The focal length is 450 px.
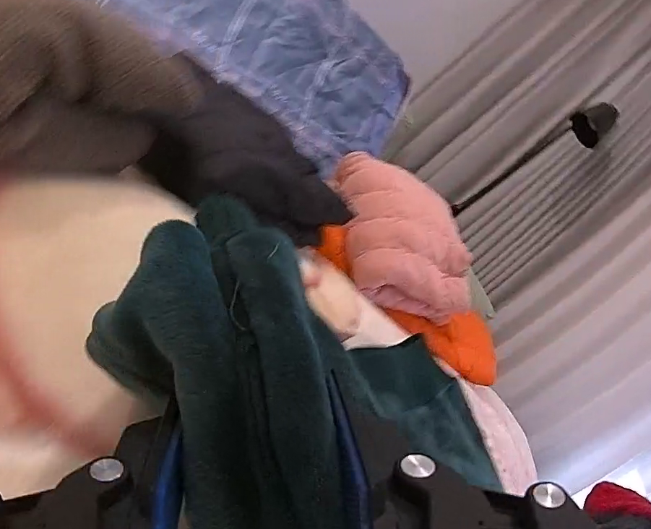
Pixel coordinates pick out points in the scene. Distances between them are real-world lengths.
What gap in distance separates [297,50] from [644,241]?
116.7cm

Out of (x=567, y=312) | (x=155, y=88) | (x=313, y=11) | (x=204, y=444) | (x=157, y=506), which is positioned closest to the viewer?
(x=157, y=506)

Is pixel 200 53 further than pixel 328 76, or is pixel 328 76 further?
pixel 328 76

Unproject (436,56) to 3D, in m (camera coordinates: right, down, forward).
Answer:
(0.458, -0.812, 1.565)

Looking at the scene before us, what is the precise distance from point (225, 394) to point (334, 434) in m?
0.03

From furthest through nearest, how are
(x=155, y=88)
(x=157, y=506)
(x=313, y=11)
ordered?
(x=313, y=11), (x=155, y=88), (x=157, y=506)

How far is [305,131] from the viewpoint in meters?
1.16

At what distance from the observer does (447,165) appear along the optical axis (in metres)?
1.55

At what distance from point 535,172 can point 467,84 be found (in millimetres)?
481

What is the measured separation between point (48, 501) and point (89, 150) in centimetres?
31.1

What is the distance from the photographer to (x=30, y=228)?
23.0 cm

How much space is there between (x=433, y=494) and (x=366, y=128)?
1333 mm

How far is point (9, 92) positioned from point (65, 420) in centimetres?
18.7

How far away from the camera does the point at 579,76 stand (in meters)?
1.29

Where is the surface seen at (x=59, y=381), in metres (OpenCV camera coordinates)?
(-0.129, 0.058, 0.182)

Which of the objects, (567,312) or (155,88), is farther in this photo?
(567,312)

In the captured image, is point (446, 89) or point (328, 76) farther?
point (446, 89)

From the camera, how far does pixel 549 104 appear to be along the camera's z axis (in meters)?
1.35

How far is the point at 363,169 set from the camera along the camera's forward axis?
73.2 cm

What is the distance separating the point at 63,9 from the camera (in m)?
0.21

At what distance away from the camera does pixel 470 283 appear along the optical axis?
4.167ft

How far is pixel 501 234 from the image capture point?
4.479ft

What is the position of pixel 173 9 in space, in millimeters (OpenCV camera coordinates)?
(-310, -555, 797)
